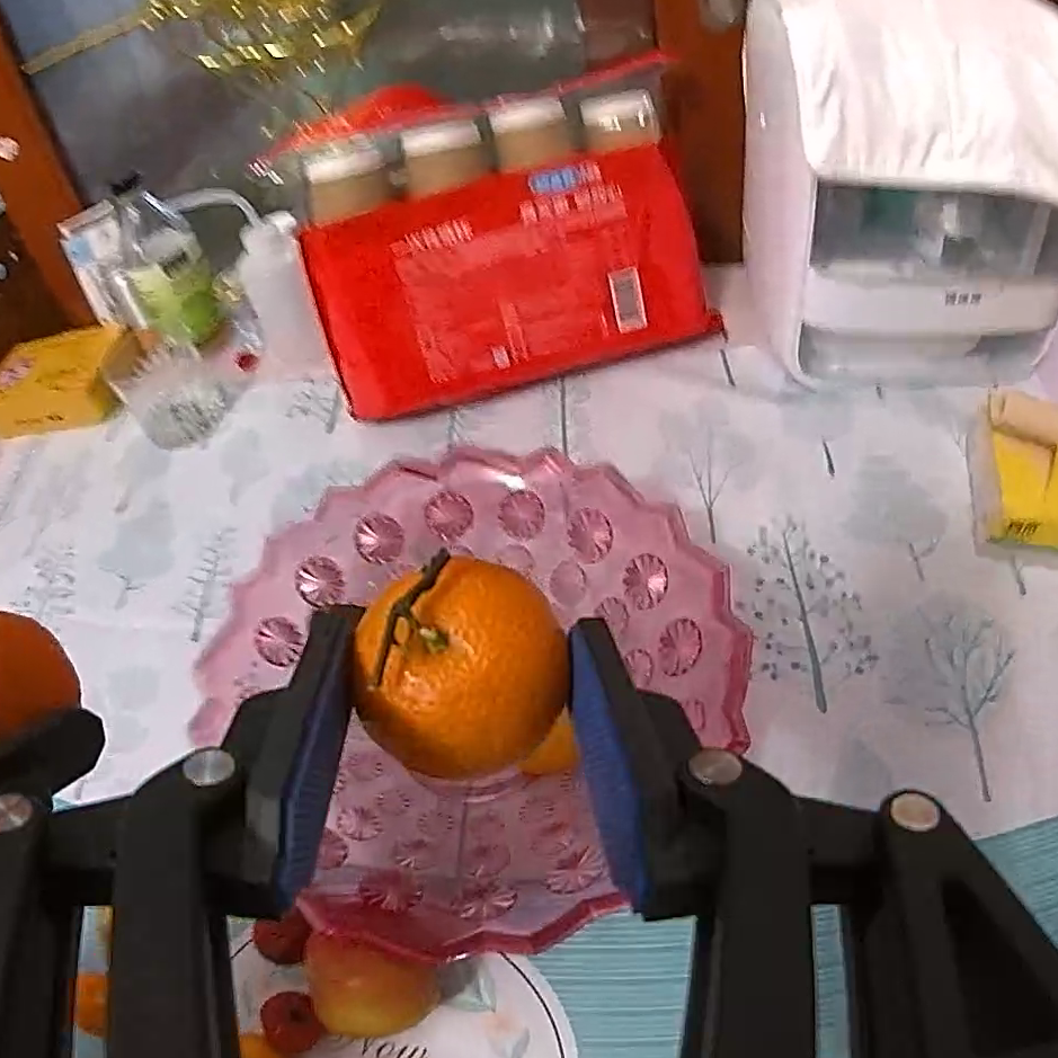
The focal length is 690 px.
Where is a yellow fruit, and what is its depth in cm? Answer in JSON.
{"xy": [471, 690], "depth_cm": 10.0}
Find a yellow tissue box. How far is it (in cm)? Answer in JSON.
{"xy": [46, 384], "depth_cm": 59.9}
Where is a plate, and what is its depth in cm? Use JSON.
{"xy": [434, 872], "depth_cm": 27.6}
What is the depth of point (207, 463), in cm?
53.9
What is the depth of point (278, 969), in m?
0.275
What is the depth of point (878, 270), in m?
0.368
